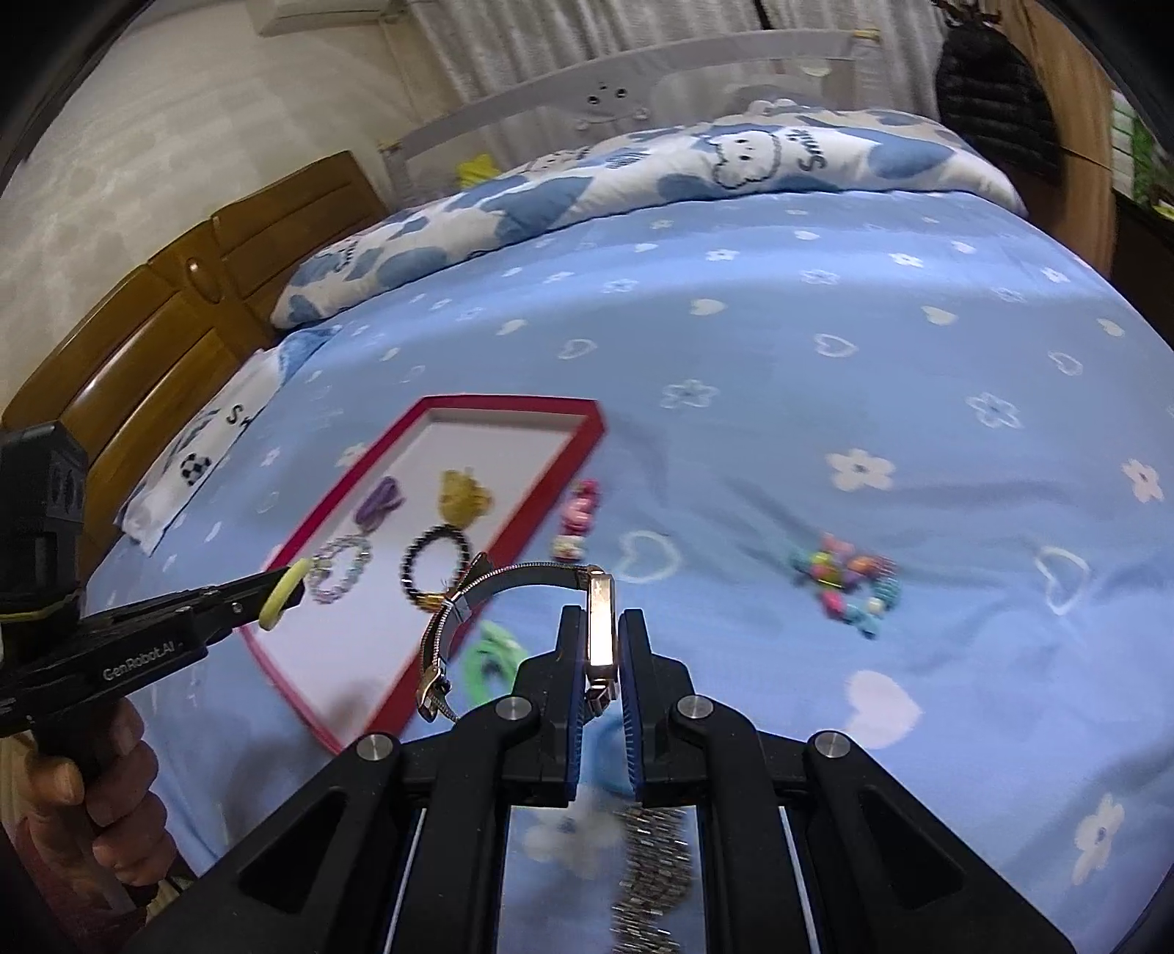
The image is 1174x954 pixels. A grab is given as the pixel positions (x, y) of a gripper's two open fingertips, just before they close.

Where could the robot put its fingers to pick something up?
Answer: [[347, 542], [412, 476]]

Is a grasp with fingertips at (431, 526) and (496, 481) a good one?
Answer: Yes

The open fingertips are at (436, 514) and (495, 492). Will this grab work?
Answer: Yes

